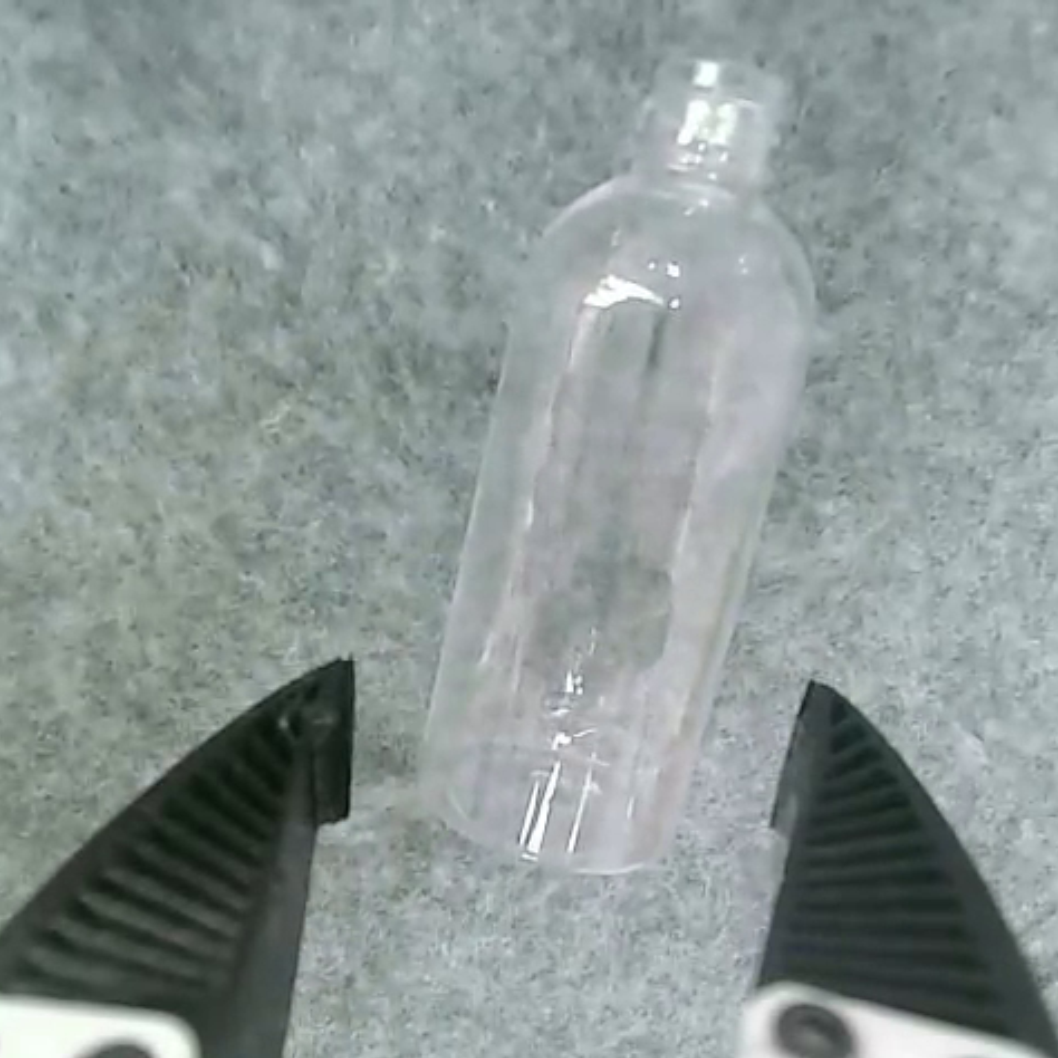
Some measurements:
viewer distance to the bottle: 16.4 cm.
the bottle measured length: 13.9 cm.
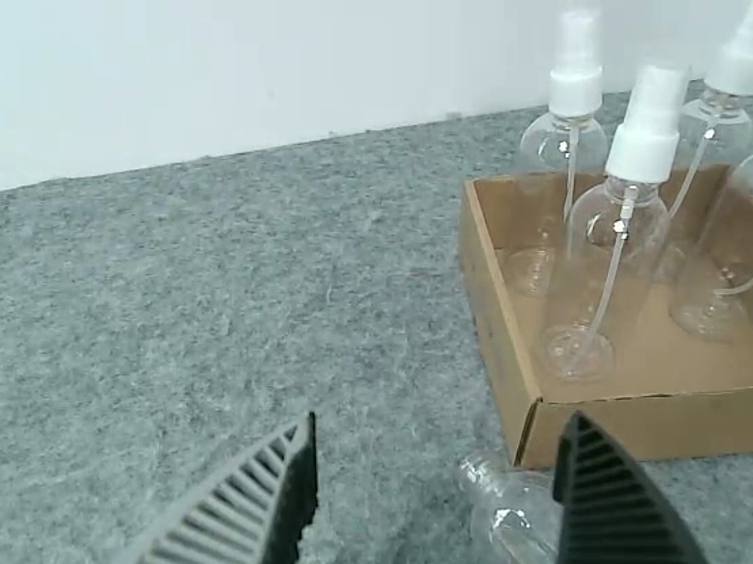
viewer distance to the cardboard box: 23.4 cm.
